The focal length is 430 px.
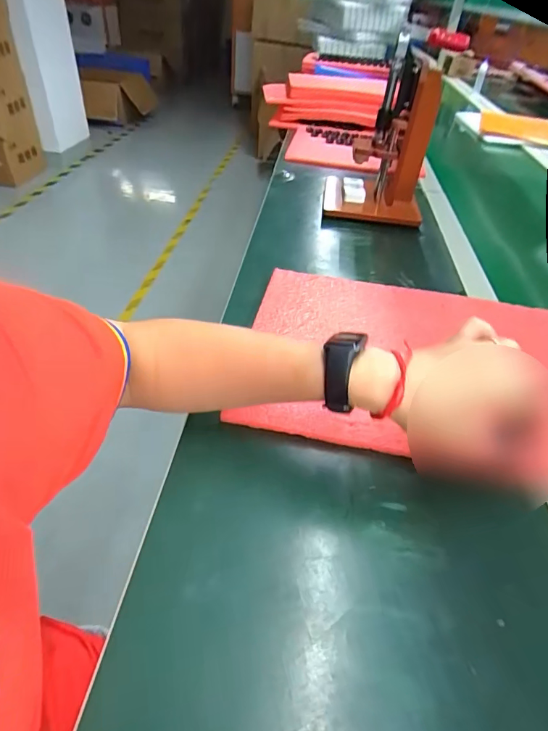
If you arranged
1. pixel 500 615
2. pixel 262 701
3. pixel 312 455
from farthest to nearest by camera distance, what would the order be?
pixel 312 455 → pixel 500 615 → pixel 262 701

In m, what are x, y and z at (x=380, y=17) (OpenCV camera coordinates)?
(0.526, -1.713, 2.099)

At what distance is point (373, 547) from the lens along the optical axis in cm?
30.2

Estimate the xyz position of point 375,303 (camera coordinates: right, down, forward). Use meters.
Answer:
(0.121, -0.074, 0.509)

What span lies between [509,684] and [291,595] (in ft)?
0.43

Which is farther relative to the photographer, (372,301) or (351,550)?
(372,301)

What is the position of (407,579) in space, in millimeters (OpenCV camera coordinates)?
(90, 144, 289)

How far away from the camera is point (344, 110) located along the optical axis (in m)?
1.15

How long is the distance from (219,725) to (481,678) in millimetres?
151

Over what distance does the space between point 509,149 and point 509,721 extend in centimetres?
133.3

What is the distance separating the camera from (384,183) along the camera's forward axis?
0.72 meters

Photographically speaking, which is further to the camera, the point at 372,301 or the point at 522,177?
the point at 522,177

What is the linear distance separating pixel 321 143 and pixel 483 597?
1.04m

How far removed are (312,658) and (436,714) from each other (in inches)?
2.83

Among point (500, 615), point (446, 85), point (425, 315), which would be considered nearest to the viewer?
point (500, 615)

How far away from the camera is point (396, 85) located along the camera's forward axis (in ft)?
2.11

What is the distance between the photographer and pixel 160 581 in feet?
0.89

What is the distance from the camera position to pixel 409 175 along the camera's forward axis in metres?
0.71

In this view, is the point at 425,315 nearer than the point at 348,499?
No

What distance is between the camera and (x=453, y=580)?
288 millimetres

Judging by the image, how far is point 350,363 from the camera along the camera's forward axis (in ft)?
0.92

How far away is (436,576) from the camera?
290mm
